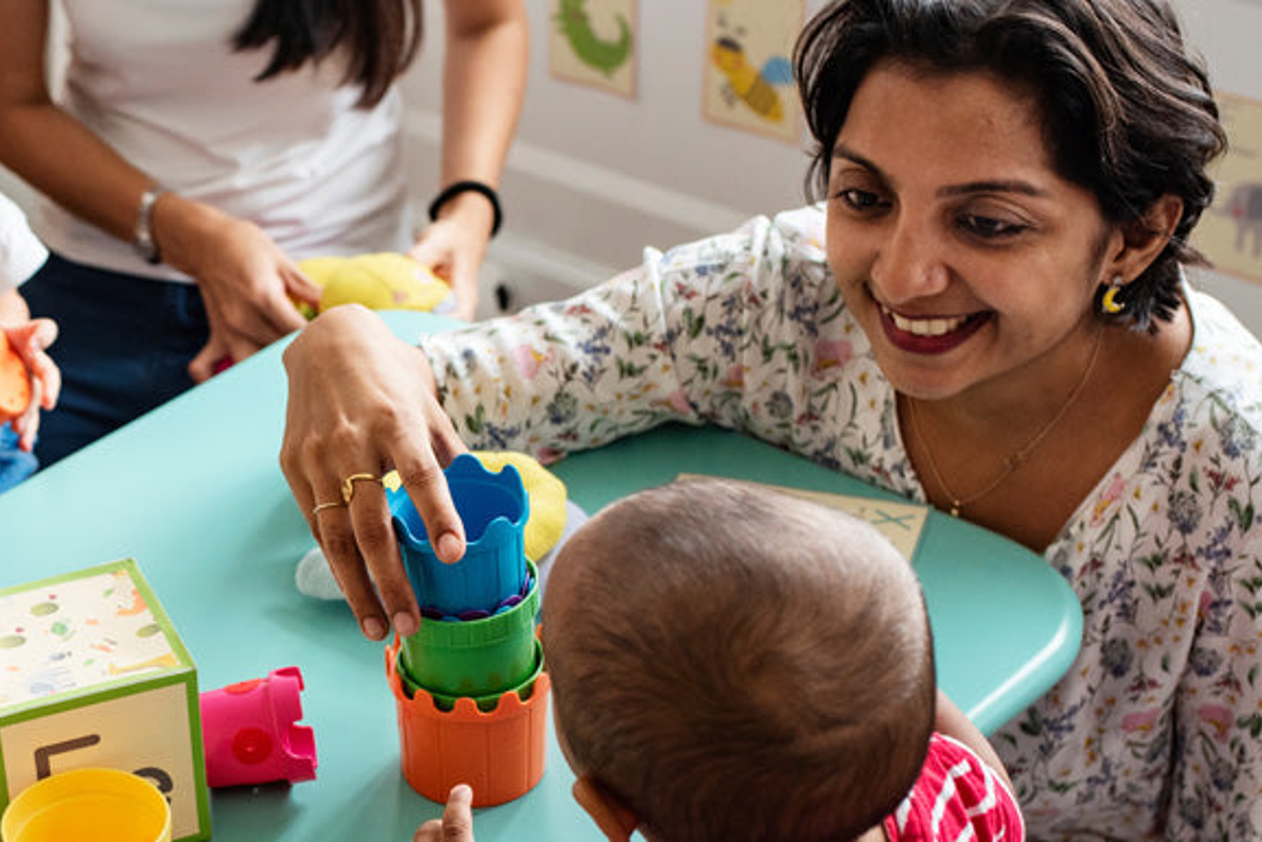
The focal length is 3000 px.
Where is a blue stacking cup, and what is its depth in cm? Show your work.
Location: (482, 541)
Edges: (449, 617), (486, 469)
Size in pixels = √((486 - 449)² + (617 - 469)²) = 153 px
Physical size ≈ 7.3 cm
Depth = focal length × physical size / size in pixels = 3000 × 7.3 / 153 = 143.1 cm
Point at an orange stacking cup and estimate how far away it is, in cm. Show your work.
Location: (473, 740)
Edges: (396, 735), (545, 744)
Size in pixels = √((545 - 396)² + (744 - 735)²) = 149 px
Physical size ≈ 7.3 cm
Depth = focal length × physical size / size in pixels = 3000 × 7.3 / 149 = 147.0 cm
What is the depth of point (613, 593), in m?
1.334
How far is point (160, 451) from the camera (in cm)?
181.8
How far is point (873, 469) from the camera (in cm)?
176.4
